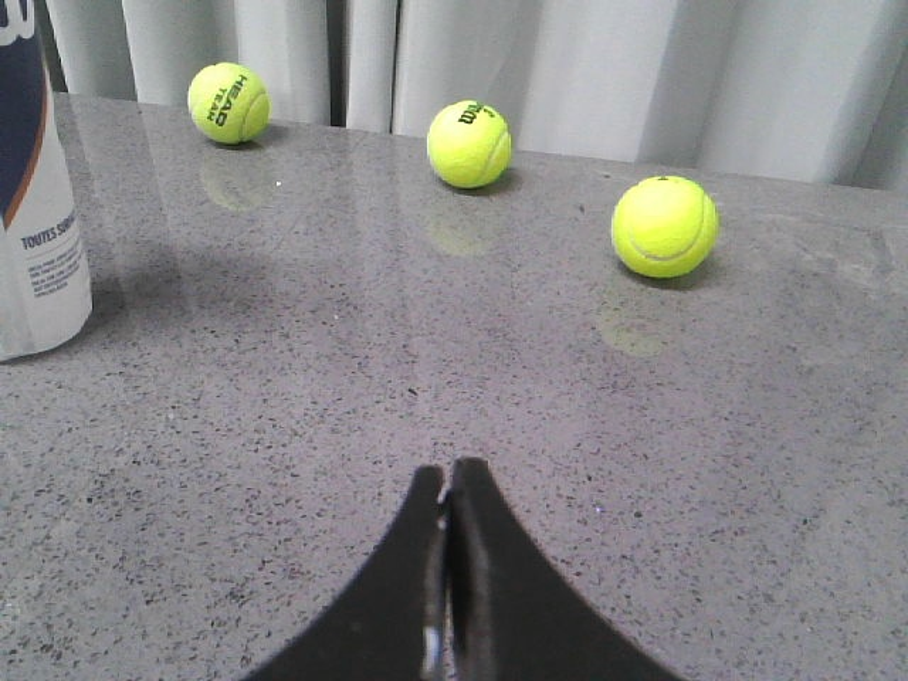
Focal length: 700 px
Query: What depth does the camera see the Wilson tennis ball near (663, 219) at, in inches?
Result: It's 17.3 in away.
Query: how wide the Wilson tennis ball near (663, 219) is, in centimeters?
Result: The Wilson tennis ball near (663, 219): about 6.6 cm.
